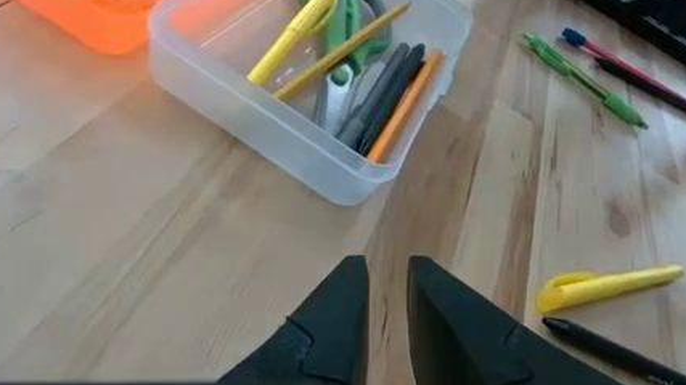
How far is the box at <309, 61> beyond where the jaws currently end, along the gripper axis?
A. 42.0 centimetres
B. 22.4 centimetres
C. 78.9 centimetres
B.
Please say if the box at <309, 61> is on the left or right of the tool.
A. right
B. left
B.
